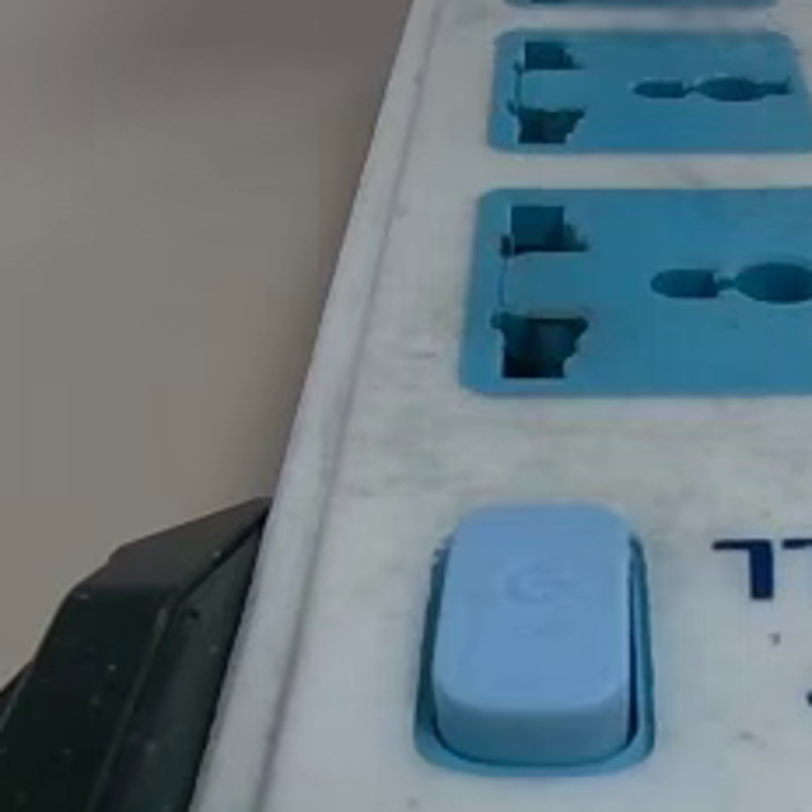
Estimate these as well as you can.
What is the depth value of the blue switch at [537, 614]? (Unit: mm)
It's 77 millimetres away.
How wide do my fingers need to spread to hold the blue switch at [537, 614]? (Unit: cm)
Maybe 1.1 centimetres.
